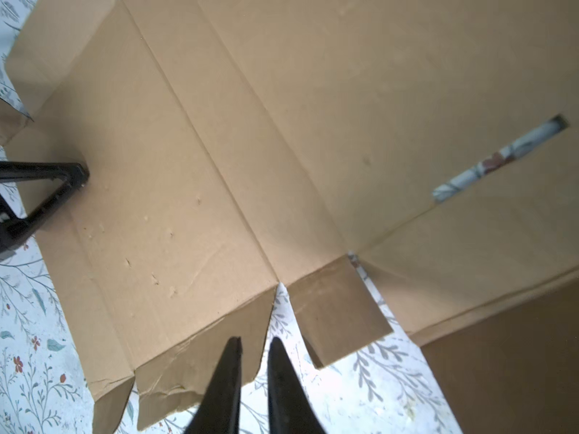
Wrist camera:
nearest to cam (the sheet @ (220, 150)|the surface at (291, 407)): the surface at (291, 407)
